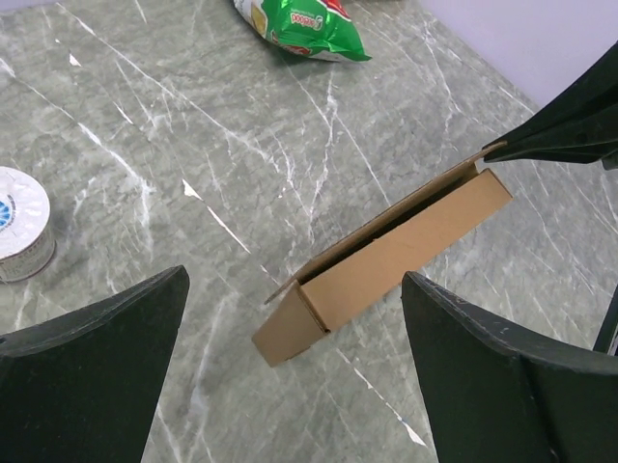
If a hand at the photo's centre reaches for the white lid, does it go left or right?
Left
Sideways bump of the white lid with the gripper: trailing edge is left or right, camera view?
Right
